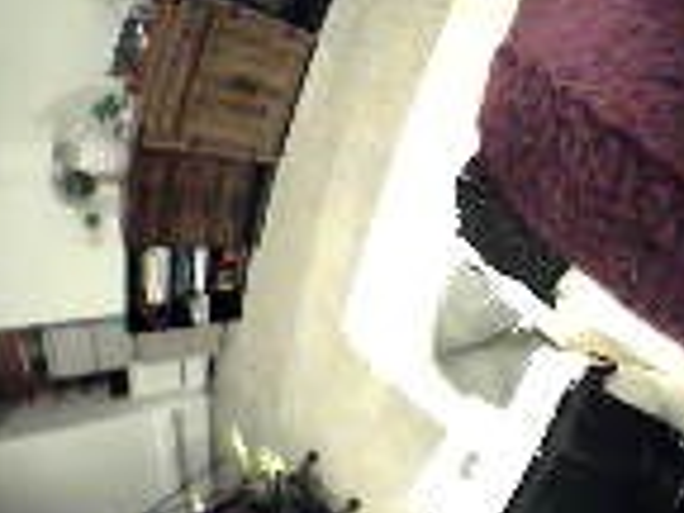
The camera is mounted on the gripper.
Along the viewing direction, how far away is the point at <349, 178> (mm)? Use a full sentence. Along the camera's viewing axis, the point at <349, 178> is 1667 mm out.
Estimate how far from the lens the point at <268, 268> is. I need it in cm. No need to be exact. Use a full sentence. The camera sees the point at <268, 268> at a depth of 231 cm.
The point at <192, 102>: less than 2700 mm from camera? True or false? true
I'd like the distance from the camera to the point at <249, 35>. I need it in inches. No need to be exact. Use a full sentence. The camera is separated from the point at <249, 35> by 69 in.
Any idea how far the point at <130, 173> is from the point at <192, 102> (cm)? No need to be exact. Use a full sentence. The segment joining the point at <130, 173> and the point at <192, 102> has a length of 50 cm.
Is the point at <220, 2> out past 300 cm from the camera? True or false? false
